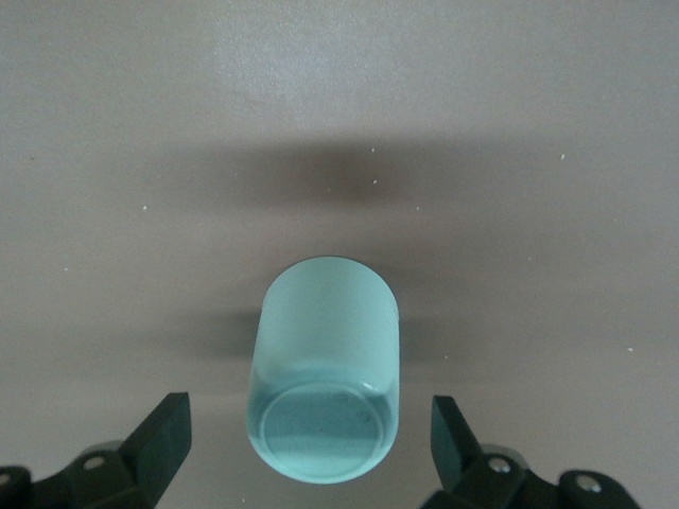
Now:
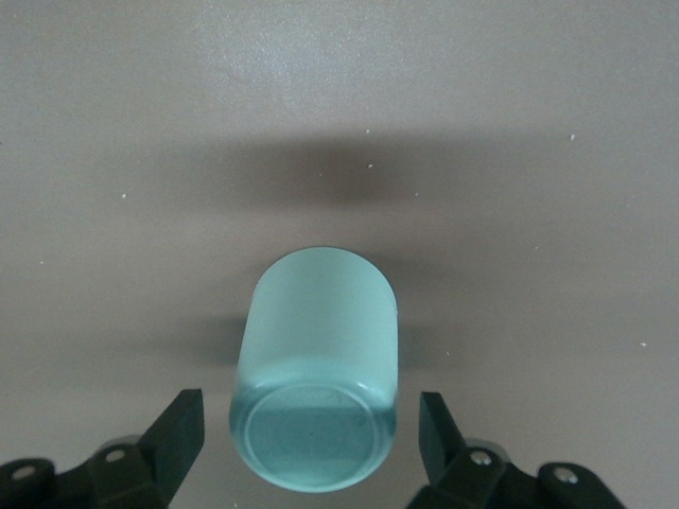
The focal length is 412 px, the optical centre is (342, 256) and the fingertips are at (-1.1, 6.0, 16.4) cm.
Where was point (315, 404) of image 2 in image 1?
[323, 403]
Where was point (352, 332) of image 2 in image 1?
[358, 337]
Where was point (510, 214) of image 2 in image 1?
[509, 219]
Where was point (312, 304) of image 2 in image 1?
[320, 311]
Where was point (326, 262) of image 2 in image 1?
[332, 271]
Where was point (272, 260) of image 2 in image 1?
[281, 268]
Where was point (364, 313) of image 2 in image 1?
[368, 319]
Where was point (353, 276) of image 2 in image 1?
[358, 284]
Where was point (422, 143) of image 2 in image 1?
[425, 149]
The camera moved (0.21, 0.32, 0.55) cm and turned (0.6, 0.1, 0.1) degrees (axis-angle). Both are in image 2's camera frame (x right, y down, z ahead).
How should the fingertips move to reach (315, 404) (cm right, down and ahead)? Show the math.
In image 1: (323, 403)
Lens distortion: small
Corrected for the turn = (323, 403) rotated by (-0.6, -0.1, -0.1) degrees = (322, 408)
Parallax in x = 322 - 315 = 7 px, too small to triangulate
Depth ~ 12.6 cm
Right of the camera = (x - centre x) * depth / focal length = (315 - 342) * 12.6 / 412 = -0.8 cm
Down from the camera = (y - centre y) * depth / focal length = (404 - 256) * 12.6 / 412 = 4.5 cm
Offset = (right, down, depth) - fingertips = (-0.8, 4.5, 12.6) - (-1.1, 6.0, 16.4) = (0.3, -1.5, -3.8) cm
Between the fingers? no
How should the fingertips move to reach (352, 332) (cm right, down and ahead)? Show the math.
In image 1: (358, 337)
Lens distortion: small
Corrected for the turn = (358, 337) rotated by (-0.6, -0.1, -0.1) degrees = (357, 341)
Parallax in y = 341 - 332 = 9 px, too small to triangulate
Depth ~ 14.5 cm
Right of the camera = (x - centre x) * depth / focal length = (352 - 342) * 14.5 / 412 = 0.4 cm
Down from the camera = (y - centre y) * depth / focal length = (332 - 256) * 14.5 / 412 = 2.7 cm
Offset = (right, down, depth) - fingertips = (0.4, 2.7, 14.5) - (-1.1, 6.0, 16.4) = (1.5, -3.3, -1.9) cm
Between the fingers? no
